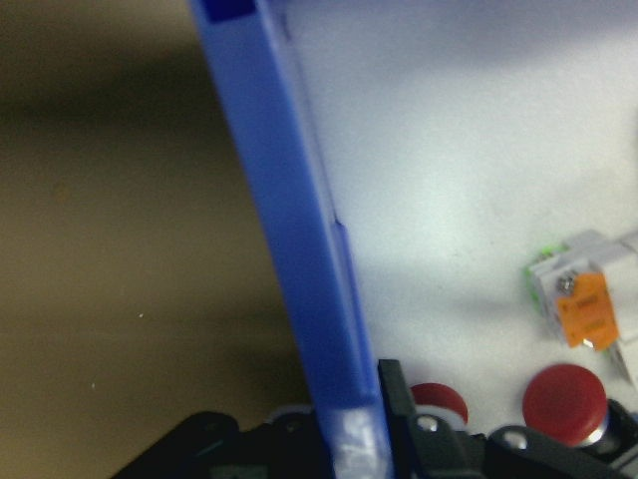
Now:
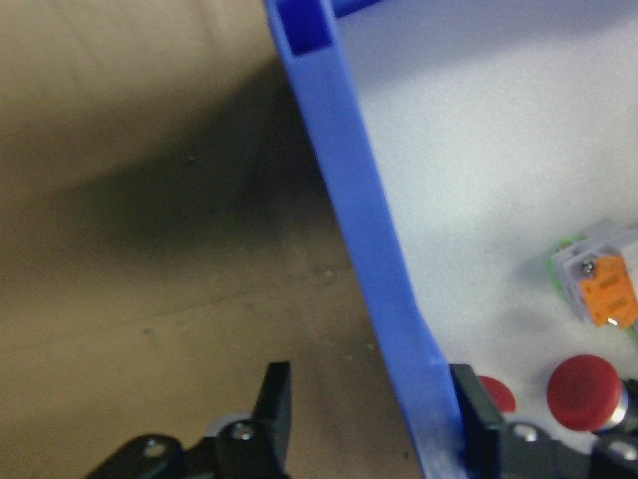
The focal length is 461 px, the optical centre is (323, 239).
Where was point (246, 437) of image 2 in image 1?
on the gripper
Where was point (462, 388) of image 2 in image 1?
on the gripper
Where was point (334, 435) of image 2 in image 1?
out of view
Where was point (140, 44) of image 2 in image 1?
out of view
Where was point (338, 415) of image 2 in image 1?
out of view
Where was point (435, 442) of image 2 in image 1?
moved
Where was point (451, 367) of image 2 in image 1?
on the gripper
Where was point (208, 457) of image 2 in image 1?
on the gripper
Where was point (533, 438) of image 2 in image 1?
on the gripper
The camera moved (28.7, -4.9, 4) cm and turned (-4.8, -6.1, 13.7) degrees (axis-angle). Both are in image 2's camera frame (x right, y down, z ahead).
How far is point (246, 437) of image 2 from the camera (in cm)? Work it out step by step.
Match in image 1: it moves with the camera, so can't triangulate
Depth by eye ≈ 10.7 cm
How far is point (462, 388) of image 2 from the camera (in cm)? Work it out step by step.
Match in image 1: it moves with the camera, so can't triangulate
Depth by eye ≈ 13.1 cm
